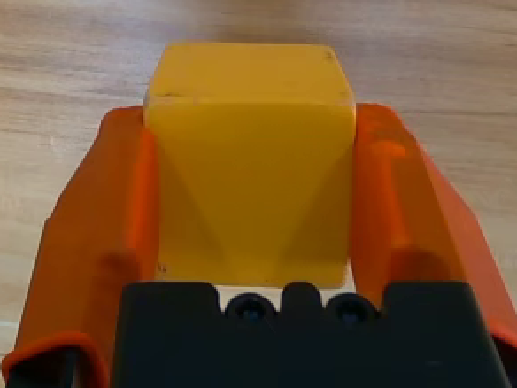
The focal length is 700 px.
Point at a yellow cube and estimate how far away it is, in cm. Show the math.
Position in the image: (250, 123)
Endpoints: (160, 162), (351, 166)
Size in pixels = sqrt((351 - 160)**2 + (166 - 162)**2) = 191 px
Actual size ~ 3.7 cm
Depth = focal length * actual size / size in pixels = 700 * 3.7 / 191 = 13.6 cm
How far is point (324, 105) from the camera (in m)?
0.130
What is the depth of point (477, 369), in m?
0.072
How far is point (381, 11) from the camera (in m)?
0.230
